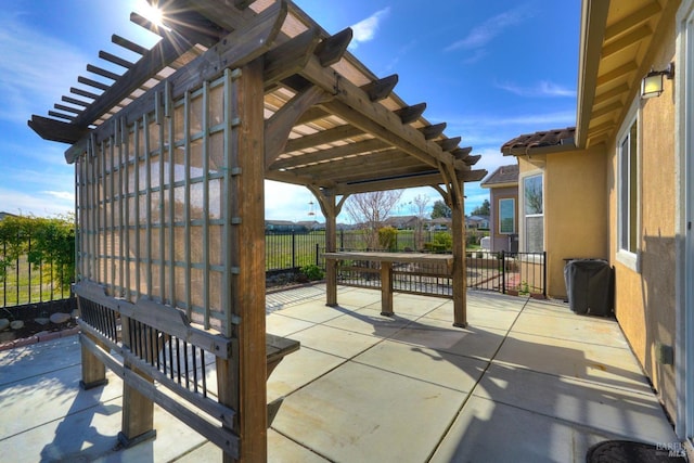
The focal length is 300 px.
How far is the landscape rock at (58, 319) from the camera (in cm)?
435.9
